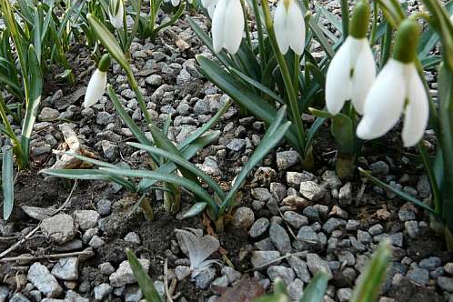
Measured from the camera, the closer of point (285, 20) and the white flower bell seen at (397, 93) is the white flower bell seen at (397, 93).
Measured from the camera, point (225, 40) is 28.1 cm away.
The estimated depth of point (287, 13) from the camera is 27.9 cm.
